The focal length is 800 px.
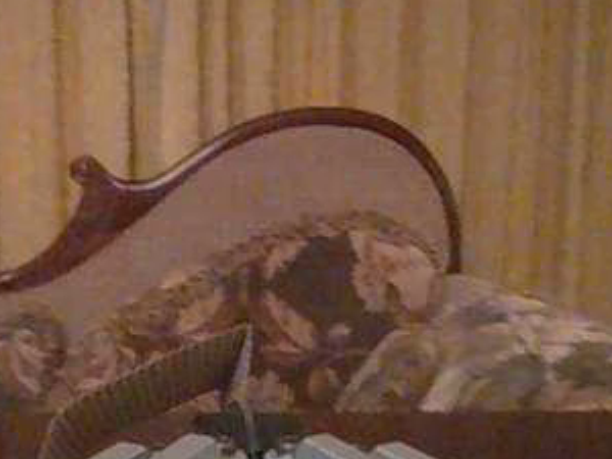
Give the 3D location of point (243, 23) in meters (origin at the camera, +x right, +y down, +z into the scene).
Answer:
(-0.175, -0.568, 2.202)

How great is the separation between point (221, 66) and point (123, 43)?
274 millimetres

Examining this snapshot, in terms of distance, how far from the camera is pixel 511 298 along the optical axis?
4.763ft

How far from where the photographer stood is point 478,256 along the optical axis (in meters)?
2.41

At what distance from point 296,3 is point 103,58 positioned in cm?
55.7

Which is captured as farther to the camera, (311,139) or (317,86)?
(317,86)

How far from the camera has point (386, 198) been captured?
172.5cm

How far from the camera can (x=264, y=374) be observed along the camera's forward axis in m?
1.43

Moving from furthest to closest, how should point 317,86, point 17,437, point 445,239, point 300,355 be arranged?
point 317,86 > point 445,239 > point 300,355 > point 17,437

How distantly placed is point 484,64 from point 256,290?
120.8 cm

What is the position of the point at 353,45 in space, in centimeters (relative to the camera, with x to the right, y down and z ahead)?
(12.9, -51.5, 228.0)

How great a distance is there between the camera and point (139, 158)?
219.3 centimetres

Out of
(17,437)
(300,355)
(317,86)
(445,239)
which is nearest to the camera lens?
(17,437)

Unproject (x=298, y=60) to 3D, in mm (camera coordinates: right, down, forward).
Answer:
(-24, -472, 2248)

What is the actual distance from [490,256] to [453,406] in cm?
147.2

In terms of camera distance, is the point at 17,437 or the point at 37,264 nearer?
the point at 17,437

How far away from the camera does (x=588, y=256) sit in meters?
2.44

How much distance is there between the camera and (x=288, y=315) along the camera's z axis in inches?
57.27

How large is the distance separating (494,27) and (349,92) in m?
0.45

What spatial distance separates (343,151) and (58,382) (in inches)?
29.80

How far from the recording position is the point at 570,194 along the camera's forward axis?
2.41 m

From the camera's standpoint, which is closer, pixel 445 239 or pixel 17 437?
pixel 17 437

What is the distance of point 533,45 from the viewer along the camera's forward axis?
2.36 m
